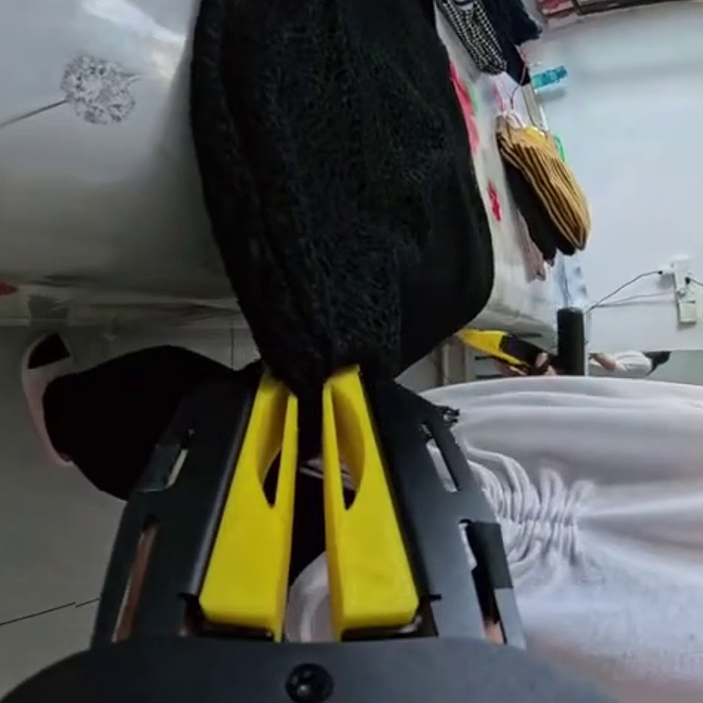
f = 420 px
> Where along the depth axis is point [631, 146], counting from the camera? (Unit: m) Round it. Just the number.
1.8
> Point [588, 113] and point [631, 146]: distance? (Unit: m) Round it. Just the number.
0.3
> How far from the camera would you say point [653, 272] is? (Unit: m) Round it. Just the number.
1.8
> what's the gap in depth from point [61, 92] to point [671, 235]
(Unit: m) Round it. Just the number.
1.6
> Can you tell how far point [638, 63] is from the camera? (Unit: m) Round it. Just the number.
1.6
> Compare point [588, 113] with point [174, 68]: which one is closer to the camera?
point [174, 68]
